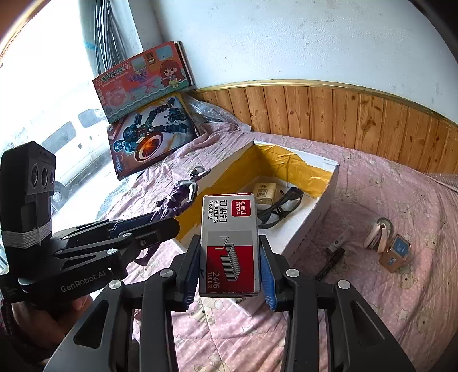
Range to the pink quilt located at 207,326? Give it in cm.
About 24.0 centimeters from the camera.
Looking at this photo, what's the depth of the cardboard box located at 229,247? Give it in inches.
The depth is 4.1 inches.
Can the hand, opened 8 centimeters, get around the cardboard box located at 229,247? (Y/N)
Y
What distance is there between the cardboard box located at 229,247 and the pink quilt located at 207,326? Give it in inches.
The distance is about 9.4 inches.
